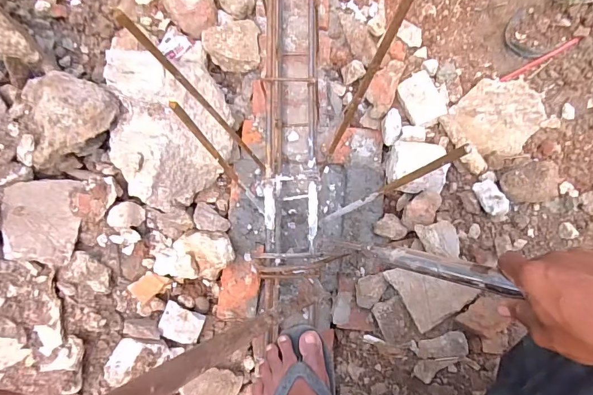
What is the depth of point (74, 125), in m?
0.60
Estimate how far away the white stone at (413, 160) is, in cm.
74.9
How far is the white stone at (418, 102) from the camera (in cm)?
80.2
